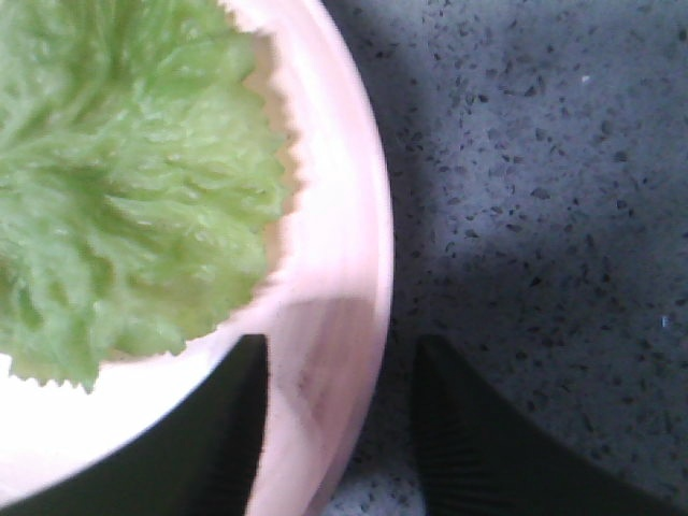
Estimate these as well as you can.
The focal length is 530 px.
Tell me the distance from the viewpoint to point (20, 27). -> About 14cm
Could you tell me how far apart point (463, 393) and point (458, 160) really are? -> About 6cm
If I'm looking through this camera, how far away is point (542, 119)? -> About 13cm
How far is point (20, 27) located from point (517, 271)? -> About 14cm
Point (262, 357) from point (542, 119), distance? -> About 9cm
Is point (463, 393) more in the foreground than point (458, 160)? Write 1 for yes and 0 for no. -> 1
